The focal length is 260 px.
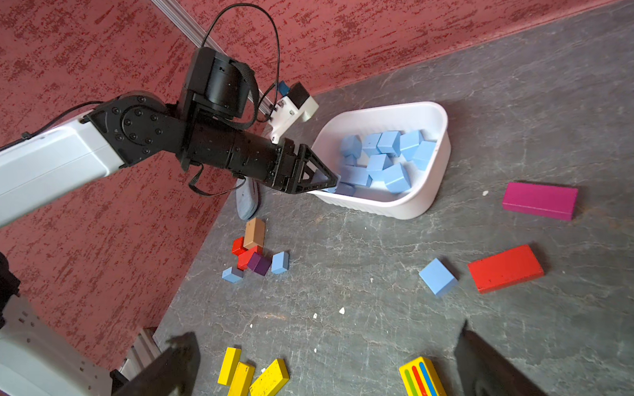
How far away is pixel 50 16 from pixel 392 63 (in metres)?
0.731

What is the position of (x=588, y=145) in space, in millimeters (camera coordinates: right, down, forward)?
(301, -54, 284)

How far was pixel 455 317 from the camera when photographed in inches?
11.22

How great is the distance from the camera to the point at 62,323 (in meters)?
0.603

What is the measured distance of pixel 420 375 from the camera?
0.256m

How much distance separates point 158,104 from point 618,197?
471 millimetres

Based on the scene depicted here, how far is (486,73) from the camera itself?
41.7 cm

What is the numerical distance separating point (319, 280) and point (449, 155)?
0.868 feet

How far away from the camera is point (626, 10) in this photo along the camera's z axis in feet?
1.072

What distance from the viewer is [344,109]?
62.6cm

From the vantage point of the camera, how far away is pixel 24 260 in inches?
21.89

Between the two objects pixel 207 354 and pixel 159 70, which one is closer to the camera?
pixel 207 354

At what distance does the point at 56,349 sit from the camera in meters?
0.339

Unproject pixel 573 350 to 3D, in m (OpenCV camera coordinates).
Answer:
(0.221, 0.122, 0.220)

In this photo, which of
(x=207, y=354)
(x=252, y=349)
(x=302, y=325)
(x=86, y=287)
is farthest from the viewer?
(x=86, y=287)

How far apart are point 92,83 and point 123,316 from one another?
0.532 meters

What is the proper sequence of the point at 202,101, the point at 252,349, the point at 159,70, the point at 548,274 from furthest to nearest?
the point at 159,70 → the point at 252,349 → the point at 202,101 → the point at 548,274

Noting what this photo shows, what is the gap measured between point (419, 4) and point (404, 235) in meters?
0.383

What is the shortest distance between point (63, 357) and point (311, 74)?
70.4 centimetres

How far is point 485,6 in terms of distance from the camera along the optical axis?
1.402 feet

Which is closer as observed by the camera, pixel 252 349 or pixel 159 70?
pixel 252 349

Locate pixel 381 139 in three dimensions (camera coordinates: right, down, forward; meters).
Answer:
(0.110, -0.092, 0.448)

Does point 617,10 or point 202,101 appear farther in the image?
point 617,10
